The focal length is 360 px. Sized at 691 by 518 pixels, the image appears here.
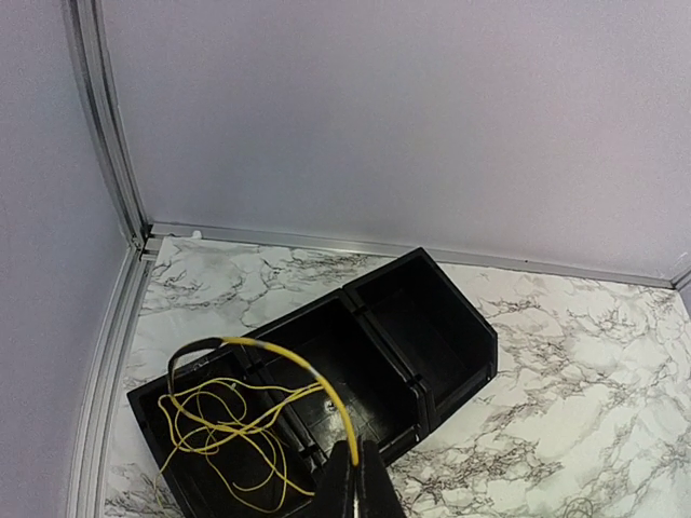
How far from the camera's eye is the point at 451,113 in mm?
375

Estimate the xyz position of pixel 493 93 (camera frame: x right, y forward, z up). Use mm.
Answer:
(157, 352, 191)

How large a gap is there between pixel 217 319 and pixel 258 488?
201 mm

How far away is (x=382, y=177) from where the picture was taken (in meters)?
0.45

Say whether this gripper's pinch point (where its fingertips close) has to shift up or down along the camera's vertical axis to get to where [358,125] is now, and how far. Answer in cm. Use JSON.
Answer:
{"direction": "up", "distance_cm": 21.1}

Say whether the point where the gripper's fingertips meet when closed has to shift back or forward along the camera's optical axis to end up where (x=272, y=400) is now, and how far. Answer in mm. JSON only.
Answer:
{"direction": "forward", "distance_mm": 207}

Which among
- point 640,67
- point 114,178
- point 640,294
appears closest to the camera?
point 640,67

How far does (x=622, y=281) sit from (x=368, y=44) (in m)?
0.68

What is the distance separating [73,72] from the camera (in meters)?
0.28

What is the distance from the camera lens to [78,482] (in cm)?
27.0

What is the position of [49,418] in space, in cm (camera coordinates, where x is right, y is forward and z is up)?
(-32.0, 26.9, -16.0)

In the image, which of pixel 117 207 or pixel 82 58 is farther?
pixel 117 207

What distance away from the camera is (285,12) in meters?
0.28

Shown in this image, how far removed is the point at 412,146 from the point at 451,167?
62 millimetres

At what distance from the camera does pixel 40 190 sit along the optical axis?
0.865 ft

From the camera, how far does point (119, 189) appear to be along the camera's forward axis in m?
0.42

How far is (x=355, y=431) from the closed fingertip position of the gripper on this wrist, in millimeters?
305

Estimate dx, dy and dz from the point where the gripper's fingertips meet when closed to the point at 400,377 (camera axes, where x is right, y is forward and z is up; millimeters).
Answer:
(45, 246, -54)

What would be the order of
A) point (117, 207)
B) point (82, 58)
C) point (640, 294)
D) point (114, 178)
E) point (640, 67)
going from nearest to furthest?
point (82, 58) → point (640, 67) → point (114, 178) → point (117, 207) → point (640, 294)

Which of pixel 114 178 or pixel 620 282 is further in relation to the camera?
pixel 620 282

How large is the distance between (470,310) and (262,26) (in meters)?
0.37

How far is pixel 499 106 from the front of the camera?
36.4 centimetres

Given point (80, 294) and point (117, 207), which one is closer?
point (80, 294)

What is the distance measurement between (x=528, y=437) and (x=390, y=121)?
42.6cm

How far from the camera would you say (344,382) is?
0.40 meters

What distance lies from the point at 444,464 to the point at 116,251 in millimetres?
513

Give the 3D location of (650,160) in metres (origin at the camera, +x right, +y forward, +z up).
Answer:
(0.448, 0.405, 0.159)
